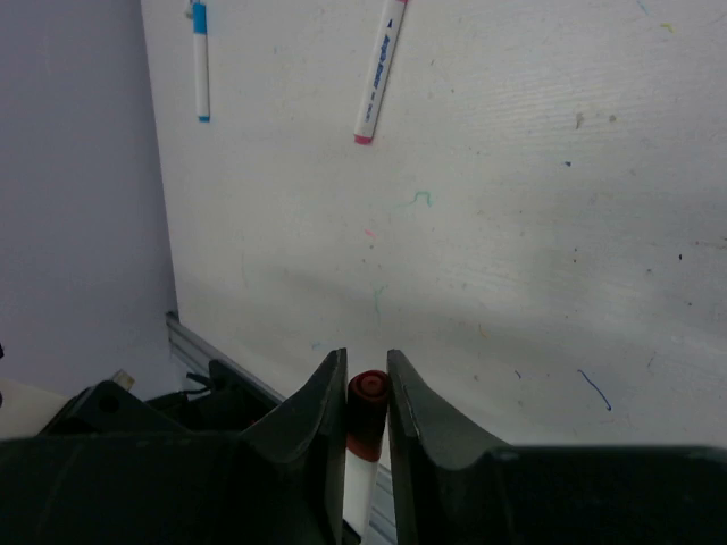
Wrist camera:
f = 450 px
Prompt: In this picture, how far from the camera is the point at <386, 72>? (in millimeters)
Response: 297 millimeters.

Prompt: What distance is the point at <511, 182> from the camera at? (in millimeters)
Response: 244 millimeters.

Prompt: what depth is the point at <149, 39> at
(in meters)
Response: 0.619 meters.

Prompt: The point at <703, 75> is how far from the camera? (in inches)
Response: 6.8 inches.

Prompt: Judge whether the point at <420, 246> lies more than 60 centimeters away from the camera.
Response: No.

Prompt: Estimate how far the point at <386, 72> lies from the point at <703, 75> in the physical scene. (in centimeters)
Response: 18.3 centimeters.

